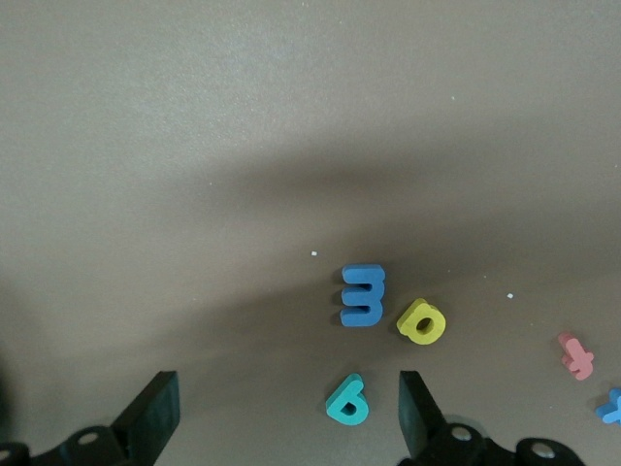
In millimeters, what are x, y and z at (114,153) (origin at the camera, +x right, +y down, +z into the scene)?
(-102, -43, 192)

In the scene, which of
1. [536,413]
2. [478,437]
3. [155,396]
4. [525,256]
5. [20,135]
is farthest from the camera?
[536,413]

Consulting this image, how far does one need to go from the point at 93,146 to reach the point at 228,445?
199 mm

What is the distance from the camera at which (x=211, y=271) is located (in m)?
0.21

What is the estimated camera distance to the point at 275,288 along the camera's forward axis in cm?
21.8

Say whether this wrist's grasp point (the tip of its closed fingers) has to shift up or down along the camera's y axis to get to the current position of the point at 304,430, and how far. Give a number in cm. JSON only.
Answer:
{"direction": "down", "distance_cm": 6.5}

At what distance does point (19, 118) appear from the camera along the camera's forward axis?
0.607 ft

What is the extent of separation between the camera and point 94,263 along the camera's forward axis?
20.7cm

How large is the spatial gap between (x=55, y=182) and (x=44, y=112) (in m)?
0.04

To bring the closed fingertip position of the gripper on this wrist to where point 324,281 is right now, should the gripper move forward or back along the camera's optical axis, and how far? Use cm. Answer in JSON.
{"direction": "forward", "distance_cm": 5.5}

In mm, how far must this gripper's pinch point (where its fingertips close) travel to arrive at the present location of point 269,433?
106

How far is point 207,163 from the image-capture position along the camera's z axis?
197 millimetres

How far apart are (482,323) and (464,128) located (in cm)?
12.0

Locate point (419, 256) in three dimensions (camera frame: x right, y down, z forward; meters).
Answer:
(0.062, 0.011, 0.219)

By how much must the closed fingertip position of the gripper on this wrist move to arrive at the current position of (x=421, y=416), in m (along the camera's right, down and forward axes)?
(0.044, -0.007, -0.048)

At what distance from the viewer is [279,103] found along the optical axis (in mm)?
192

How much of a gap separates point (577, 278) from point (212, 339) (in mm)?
226

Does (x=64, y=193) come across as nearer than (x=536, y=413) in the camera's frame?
Yes

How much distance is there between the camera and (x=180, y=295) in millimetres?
215

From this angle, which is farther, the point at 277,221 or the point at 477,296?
the point at 477,296

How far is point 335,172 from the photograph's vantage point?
7.99 inches

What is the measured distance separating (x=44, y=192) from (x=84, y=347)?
0.09 meters

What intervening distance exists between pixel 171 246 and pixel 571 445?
305 millimetres

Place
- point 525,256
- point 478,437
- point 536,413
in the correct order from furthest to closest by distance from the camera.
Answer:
point 536,413 → point 525,256 → point 478,437

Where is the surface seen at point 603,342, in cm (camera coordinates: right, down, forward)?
(19.0, 6.9, 24.4)

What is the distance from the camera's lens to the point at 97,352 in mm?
221

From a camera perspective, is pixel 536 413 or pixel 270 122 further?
pixel 536 413
